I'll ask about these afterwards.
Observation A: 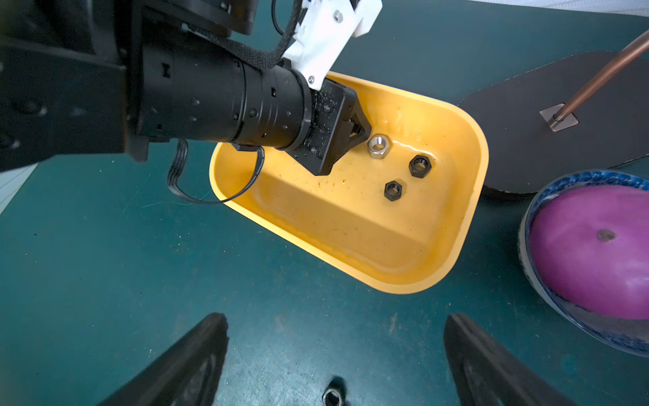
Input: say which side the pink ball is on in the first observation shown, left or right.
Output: Right
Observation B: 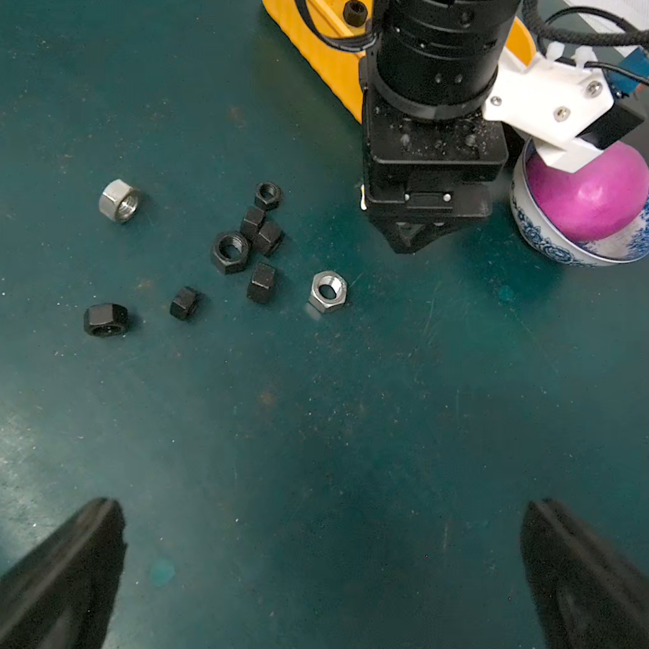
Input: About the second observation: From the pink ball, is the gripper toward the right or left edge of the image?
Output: Left
